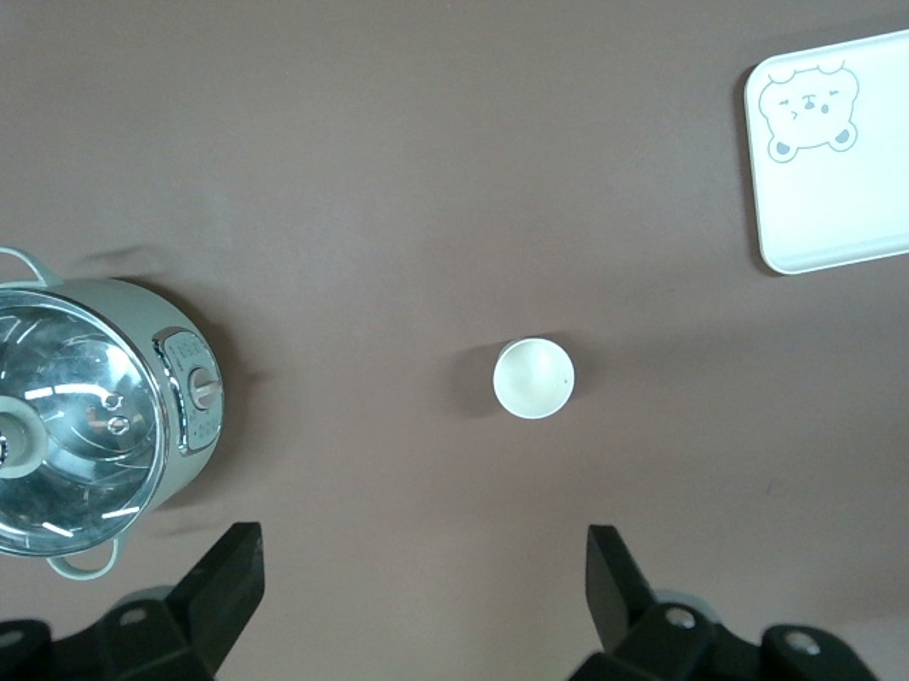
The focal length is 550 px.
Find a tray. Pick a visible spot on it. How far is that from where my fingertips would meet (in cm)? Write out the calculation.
Where the fingertips would meet: pixel (424, 554), depth: about 16.4 cm
Tray: pixel (825, 107), depth: about 56.4 cm
Ahead = object depth - fingertip depth = 56.4 - 16.4 = 40.0 cm
Right of the fingertips: about 38.9 cm
Down from the fingertips: about -31.0 cm
Distance = sqrt(ahead^2 + right^2 + down^2) = sqrt(40.0^2 + 38.9^2 + (-31.0)^2) = 63.8 cm
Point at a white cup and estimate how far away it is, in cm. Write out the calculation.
Pixel: (534, 372)
Opposite edges: (493, 378), (574, 378)
Apparent size = 574 - 493 = 81 px
Actual size: about 8.3 cm
Depth = focal length * actual size / apparent size = 550 * 8.3 / 81 = 56.4 cm
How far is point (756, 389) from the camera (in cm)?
61.1
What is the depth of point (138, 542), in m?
0.63
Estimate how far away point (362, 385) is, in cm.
60.7
